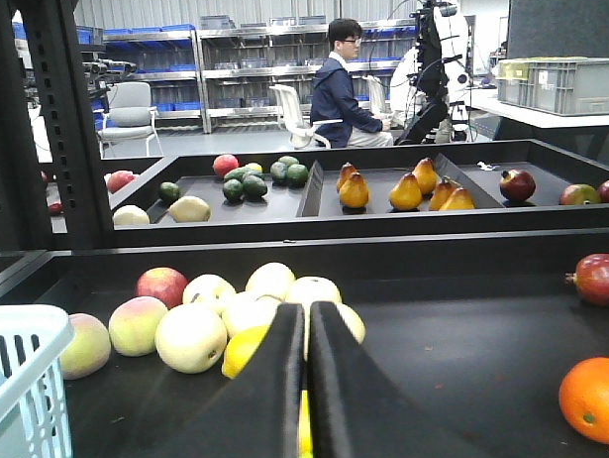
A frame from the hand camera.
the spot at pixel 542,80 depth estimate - 2.2 m
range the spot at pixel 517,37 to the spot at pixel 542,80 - 0.8 m
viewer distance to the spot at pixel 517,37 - 2.9 m
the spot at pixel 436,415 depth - 0.5 m
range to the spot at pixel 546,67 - 2.1 m
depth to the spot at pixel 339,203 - 1.3 m
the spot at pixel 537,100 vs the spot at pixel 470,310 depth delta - 1.5 m
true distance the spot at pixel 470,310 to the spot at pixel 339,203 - 0.6 m
